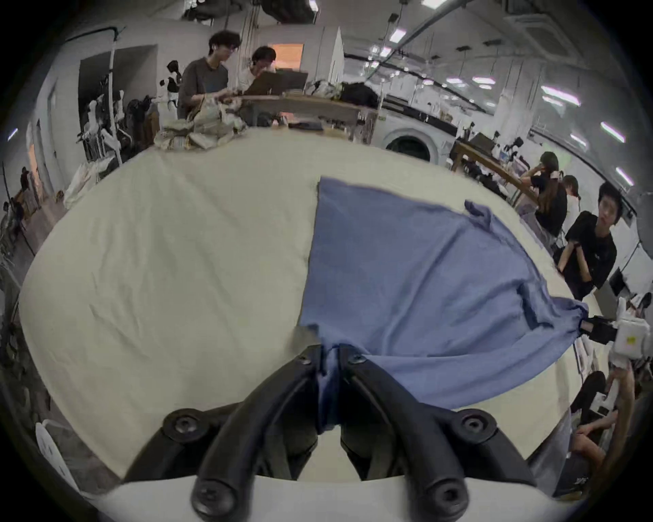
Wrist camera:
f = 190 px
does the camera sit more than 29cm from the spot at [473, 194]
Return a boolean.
True
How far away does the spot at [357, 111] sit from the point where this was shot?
Approx. 97.2cm.
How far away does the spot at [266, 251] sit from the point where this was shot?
Approx. 24.5cm.
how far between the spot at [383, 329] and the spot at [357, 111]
Approx. 128.9cm.
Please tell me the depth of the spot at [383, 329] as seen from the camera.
Approx. 18.6cm.
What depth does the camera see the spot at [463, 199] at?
Approx. 57.0cm.
